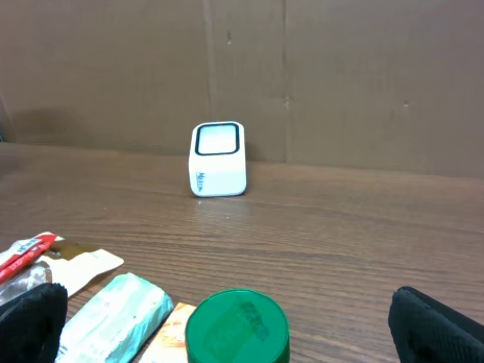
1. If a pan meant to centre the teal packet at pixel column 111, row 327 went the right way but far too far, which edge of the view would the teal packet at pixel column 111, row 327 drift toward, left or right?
Right
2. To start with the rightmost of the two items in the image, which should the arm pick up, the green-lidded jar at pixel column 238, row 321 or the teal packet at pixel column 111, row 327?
The green-lidded jar
